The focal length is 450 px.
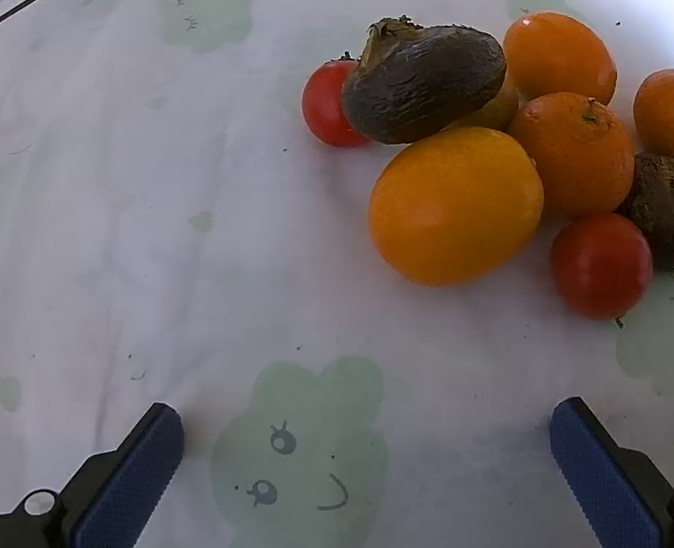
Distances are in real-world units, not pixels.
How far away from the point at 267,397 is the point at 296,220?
0.051 metres

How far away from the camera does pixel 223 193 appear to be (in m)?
0.136

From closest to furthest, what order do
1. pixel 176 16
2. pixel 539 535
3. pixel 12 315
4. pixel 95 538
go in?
pixel 95 538, pixel 539 535, pixel 12 315, pixel 176 16

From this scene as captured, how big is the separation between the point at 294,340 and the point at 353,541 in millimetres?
55

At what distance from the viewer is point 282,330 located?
0.119 metres

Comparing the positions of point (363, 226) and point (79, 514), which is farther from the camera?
point (363, 226)

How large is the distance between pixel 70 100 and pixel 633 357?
0.229m

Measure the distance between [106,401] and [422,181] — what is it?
105mm

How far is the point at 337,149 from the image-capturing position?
0.138 meters

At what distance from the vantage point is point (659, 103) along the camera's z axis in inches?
4.43

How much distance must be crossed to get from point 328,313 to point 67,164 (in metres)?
0.117

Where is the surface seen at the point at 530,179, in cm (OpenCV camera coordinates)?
(4.4, -2.2, 9.5)

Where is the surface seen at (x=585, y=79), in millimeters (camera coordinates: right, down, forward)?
(75, -60, 114)

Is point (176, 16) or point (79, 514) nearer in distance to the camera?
point (79, 514)

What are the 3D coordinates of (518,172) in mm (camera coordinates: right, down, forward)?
(40, -23, 94)

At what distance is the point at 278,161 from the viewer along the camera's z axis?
0.138m

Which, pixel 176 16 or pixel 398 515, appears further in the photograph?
pixel 176 16

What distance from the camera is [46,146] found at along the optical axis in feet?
0.499

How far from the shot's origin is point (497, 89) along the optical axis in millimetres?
99

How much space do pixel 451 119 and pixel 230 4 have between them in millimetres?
134

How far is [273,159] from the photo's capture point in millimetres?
138

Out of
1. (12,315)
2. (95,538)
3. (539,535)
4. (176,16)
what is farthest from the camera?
(176,16)

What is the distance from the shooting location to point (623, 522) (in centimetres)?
6.3
